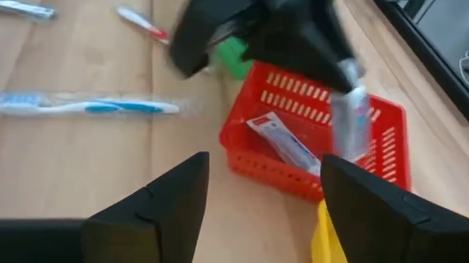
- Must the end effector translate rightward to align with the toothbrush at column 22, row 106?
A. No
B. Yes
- A
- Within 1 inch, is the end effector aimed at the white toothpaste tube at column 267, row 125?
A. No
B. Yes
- A
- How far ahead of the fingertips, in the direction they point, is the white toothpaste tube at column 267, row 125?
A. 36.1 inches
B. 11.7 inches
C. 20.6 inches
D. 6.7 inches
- D
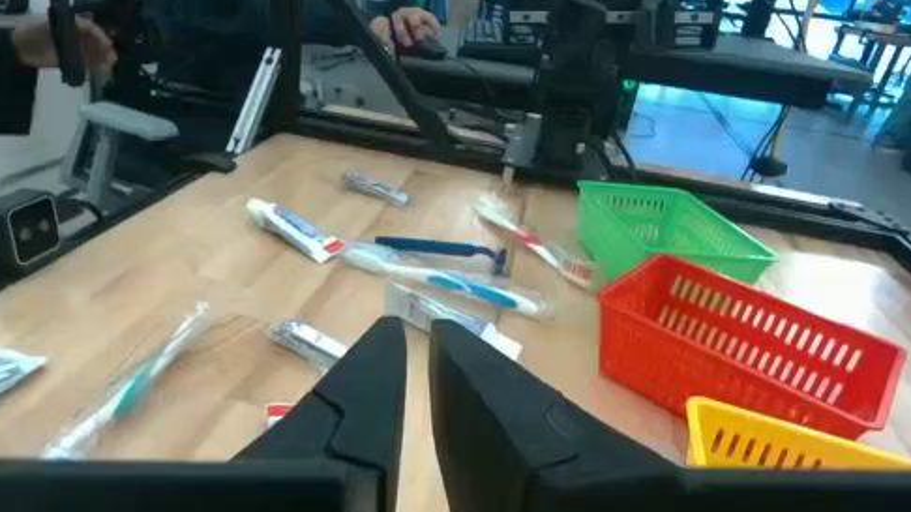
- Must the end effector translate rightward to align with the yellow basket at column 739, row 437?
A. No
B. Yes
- B
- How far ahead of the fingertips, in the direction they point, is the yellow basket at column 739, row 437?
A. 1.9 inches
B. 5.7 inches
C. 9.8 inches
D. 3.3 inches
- B
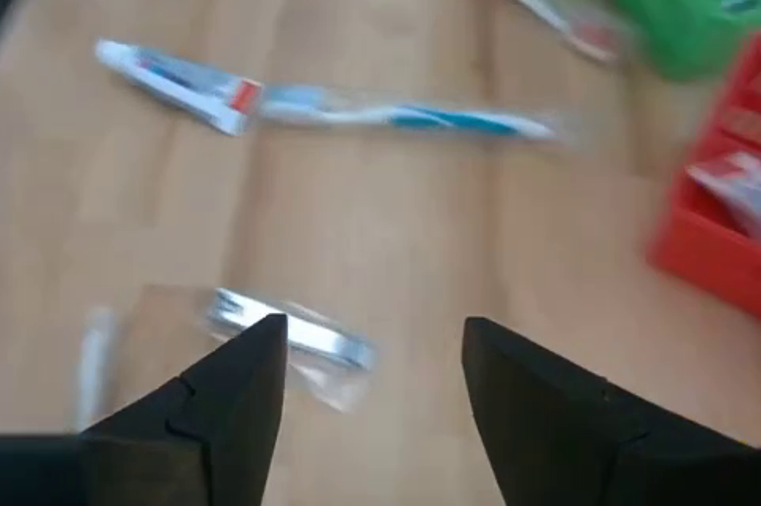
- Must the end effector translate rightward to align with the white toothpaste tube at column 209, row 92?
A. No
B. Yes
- A
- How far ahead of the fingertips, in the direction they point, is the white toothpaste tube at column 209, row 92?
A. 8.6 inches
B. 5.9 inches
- A
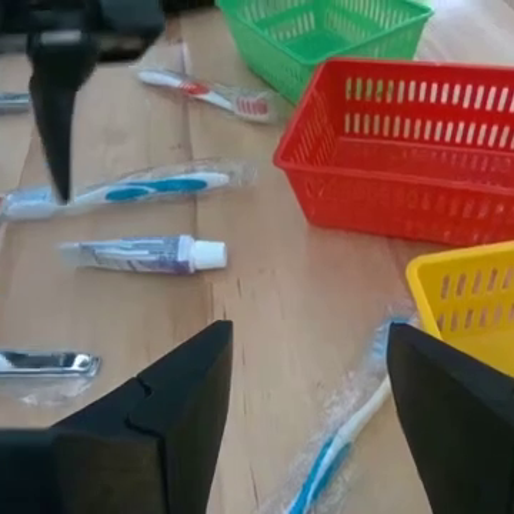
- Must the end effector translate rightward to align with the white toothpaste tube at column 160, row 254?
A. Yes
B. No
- B
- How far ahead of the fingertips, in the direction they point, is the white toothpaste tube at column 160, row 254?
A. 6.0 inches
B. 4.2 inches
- A
